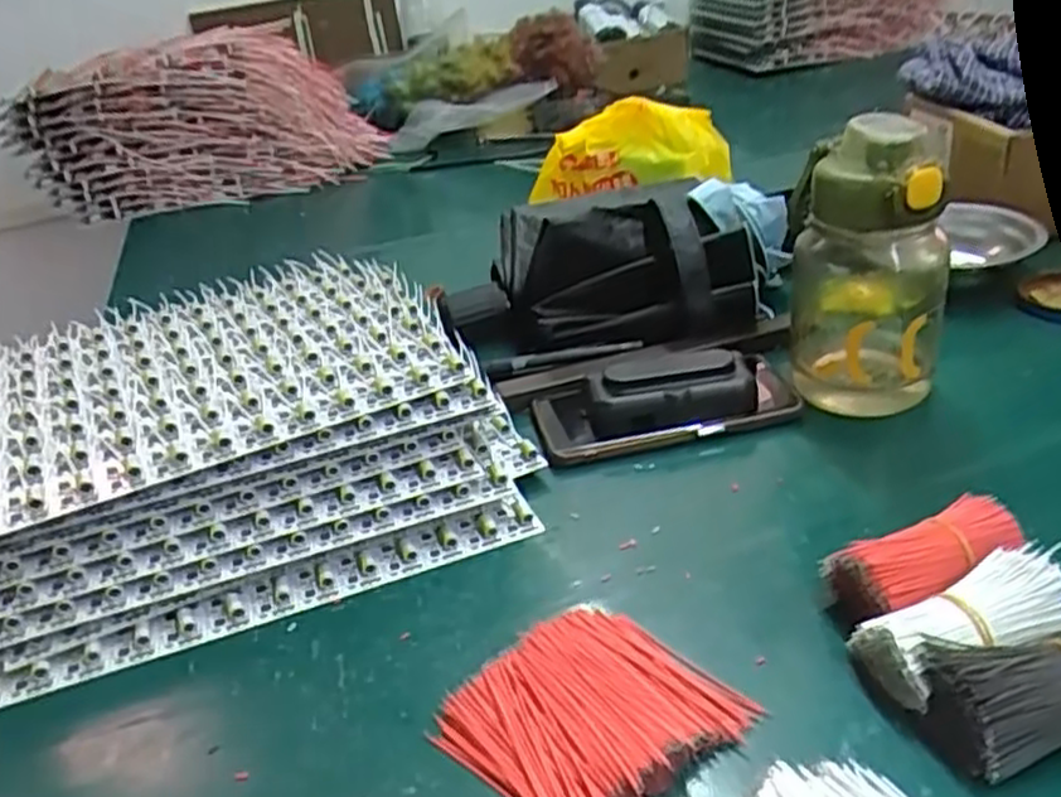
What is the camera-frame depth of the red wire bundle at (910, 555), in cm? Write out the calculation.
Edges: (826, 608), (1019, 523)
True size across the line of sight ≈ 9.7 cm
Size in the image = √((1019 − 826)² + (608 − 523)²) = 211 px
Focal length ≈ 860 px
Distance = focal length × true size ÷ size in the image = 860 × 9.7 ÷ 211 = 39.5 cm
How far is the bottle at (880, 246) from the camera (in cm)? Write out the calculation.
Edges: (878, 112), (864, 418)
True size across the line of sight ≈ 18.5 cm
Size in the image = √((878 − 864)² + (418 − 112)²) = 306 px
Distance = focal length × true size ÷ size in the image = 860 × 18.5 ÷ 306 = 52.0 cm
